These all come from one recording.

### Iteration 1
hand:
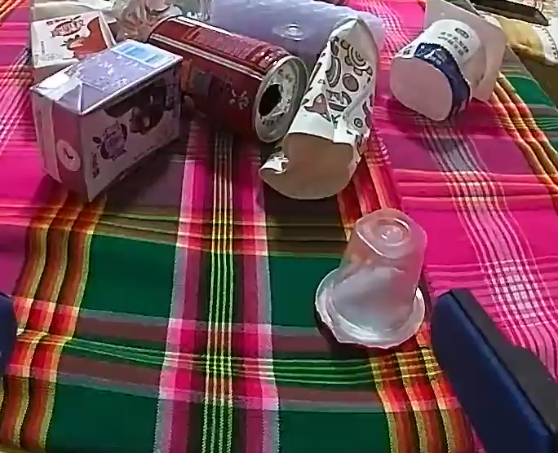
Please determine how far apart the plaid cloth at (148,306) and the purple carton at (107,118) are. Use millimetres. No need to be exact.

83 mm

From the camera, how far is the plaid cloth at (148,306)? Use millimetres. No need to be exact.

191 mm

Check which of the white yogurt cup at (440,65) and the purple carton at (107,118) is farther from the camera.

The white yogurt cup

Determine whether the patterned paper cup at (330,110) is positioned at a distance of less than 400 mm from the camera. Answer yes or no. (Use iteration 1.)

Yes


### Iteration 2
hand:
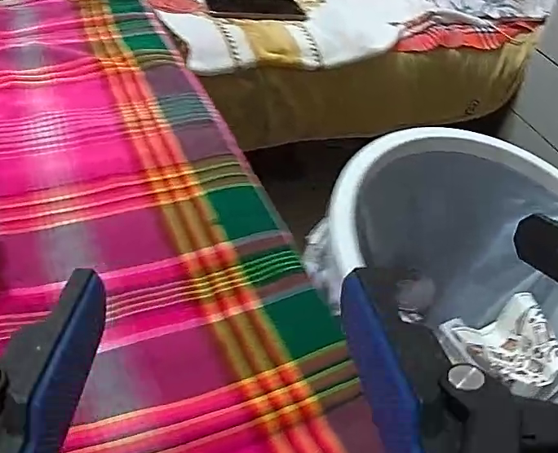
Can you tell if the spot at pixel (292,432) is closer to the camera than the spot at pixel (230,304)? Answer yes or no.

Yes

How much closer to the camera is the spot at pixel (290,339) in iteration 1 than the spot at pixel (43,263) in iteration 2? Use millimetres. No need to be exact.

43 mm

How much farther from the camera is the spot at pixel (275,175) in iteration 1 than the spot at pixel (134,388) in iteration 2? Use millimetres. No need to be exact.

32 mm

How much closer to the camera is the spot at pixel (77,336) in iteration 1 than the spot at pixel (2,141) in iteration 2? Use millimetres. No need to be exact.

100 mm

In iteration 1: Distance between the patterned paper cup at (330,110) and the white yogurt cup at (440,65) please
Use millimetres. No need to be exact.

95 mm

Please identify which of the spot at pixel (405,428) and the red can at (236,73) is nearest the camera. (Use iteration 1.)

The spot at pixel (405,428)

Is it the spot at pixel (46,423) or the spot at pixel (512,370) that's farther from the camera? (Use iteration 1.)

The spot at pixel (46,423)

